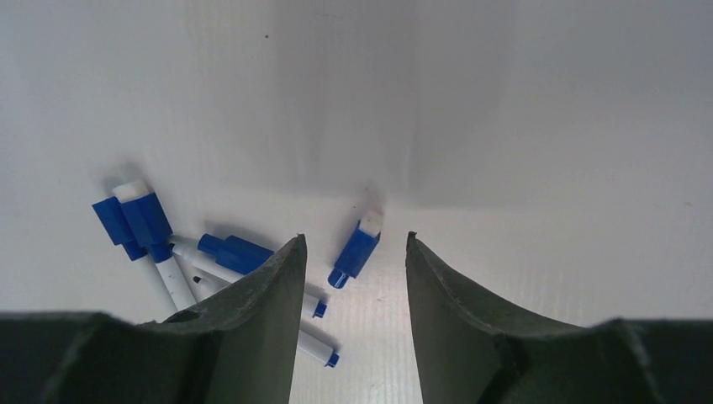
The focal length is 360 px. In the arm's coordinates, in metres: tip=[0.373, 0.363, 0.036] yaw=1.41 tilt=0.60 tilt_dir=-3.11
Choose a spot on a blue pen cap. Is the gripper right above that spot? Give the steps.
Blue pen cap: pixel (241, 256)
Where the gripper would land: (360, 228)
Offset right in the image ≈ -0.057 m
Offset up in the image ≈ -0.017 m
Image right, in the arm's axes = (cos(yaw), sin(yaw)) = (cos(1.41), sin(1.41)) = (0.160, 0.987)
Image up, in the arm's axes = (-sin(yaw), cos(yaw)) = (-0.987, 0.160)
Move = offset right * image right + offset up * image up = -0.057 * (0.160, 0.987) + (-0.017) * (-0.987, 0.160) = (0.008, -0.059) m
Goal = tip + move = (0.373, 0.363) + (0.008, -0.059) = (0.381, 0.304) m
Distance to move = sqrt(0.008^2 + (-0.059)^2) = 0.060 m
Lined up (within 0.02 m)? 0.060 >= 0.02, so no
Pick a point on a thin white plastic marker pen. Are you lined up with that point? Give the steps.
Thin white plastic marker pen: pixel (142, 209)
Where the gripper would land: (360, 228)
Offset right in the image ≈ -0.106 m
Offset up in the image ≈ 0.004 m
Image right, in the arm's axes = (cos(yaw), sin(yaw)) = (cos(1.41), sin(1.41)) = (0.160, 0.987)
Image up, in the arm's axes = (-sin(yaw), cos(yaw)) = (-0.987, 0.160)
Move = offset right * image right + offset up * image up = -0.106 * (0.160, 0.987) + 0.004 * (-0.987, 0.160) = (-0.021, -0.104) m
Goal = tip + move = (0.373, 0.363) + (-0.021, -0.104) = (0.352, 0.259) m
Distance to move = sqrt((-0.021)^2 + (-0.104)^2) = 0.106 m
Lined up (within 0.02 m)? 0.106 >= 0.02, so no
